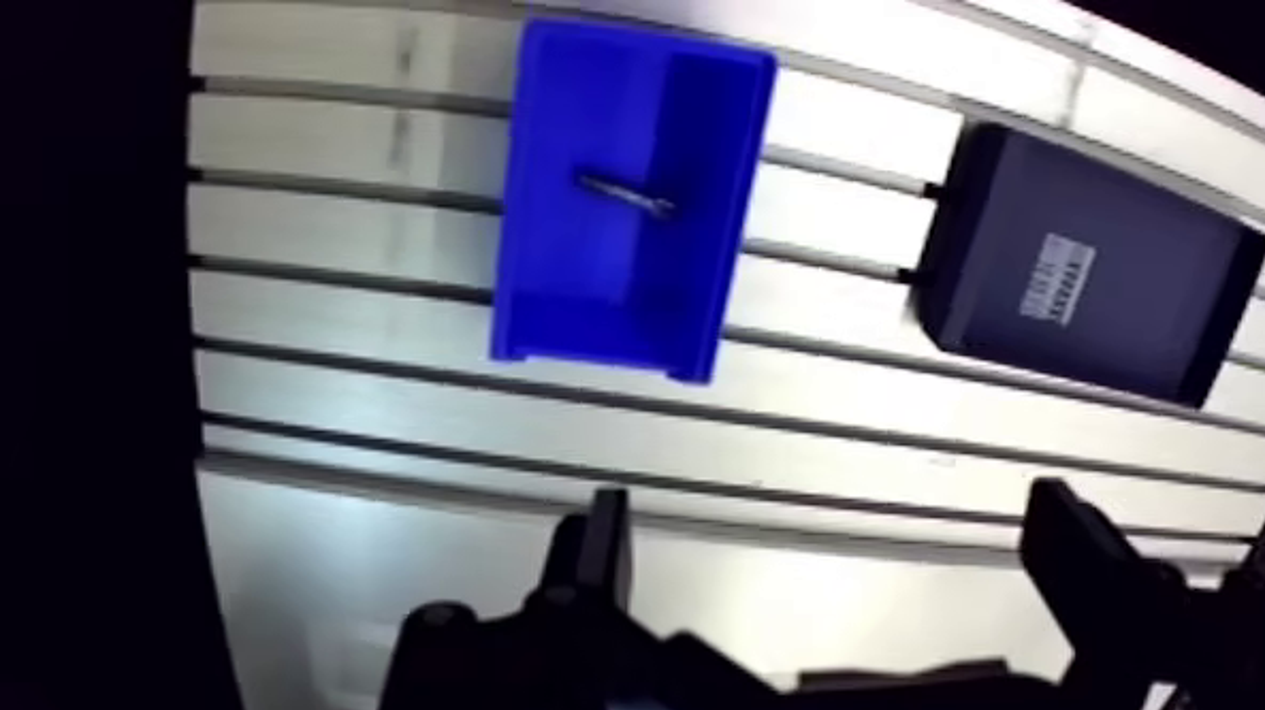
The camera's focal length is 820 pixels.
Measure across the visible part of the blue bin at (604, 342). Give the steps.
Actual size ~ 10.1 cm
Opposite edges: (506, 184), (745, 214)
Apparent size = sqrt((745 - 506)**2 + (214 - 184)**2) = 241 px
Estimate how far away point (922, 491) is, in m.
0.51
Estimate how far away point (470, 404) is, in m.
0.45
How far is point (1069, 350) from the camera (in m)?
0.46
